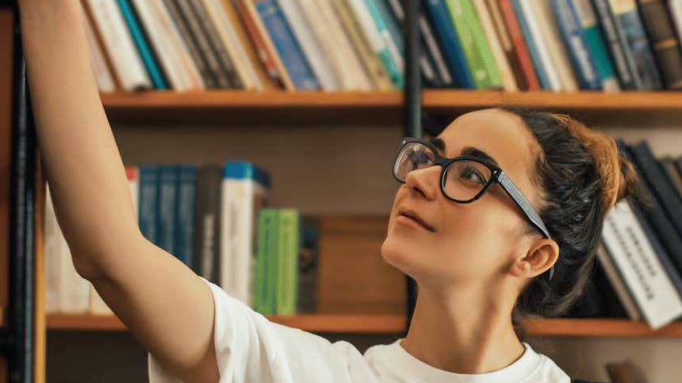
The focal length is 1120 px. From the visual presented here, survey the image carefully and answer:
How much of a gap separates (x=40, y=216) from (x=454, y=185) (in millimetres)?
583

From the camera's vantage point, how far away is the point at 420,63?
2.18m

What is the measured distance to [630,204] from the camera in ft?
7.02

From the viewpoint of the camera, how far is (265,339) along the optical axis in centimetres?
129

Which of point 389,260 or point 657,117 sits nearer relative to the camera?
point 389,260

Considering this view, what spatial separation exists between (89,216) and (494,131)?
25.9 inches

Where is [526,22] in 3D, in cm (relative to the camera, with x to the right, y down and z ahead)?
(35, -32, 222)

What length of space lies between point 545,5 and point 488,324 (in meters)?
0.96

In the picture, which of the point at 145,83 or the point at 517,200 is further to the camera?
the point at 145,83

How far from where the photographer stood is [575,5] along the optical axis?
222 centimetres

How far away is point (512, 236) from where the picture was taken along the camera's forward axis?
152cm

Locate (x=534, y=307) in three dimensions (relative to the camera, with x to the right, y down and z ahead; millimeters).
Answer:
(275, 167, 1628)

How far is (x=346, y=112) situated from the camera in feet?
7.48

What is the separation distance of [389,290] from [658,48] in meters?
0.70

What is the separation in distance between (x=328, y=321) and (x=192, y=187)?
1.23 ft

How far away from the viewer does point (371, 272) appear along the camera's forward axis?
7.51 feet

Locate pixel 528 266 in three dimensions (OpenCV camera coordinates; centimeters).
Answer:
(25, 10, 156)

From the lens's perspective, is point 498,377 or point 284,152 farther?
point 284,152

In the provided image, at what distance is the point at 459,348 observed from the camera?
143 centimetres

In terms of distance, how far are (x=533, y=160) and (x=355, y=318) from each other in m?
0.68

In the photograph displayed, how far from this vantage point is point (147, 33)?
7.14ft
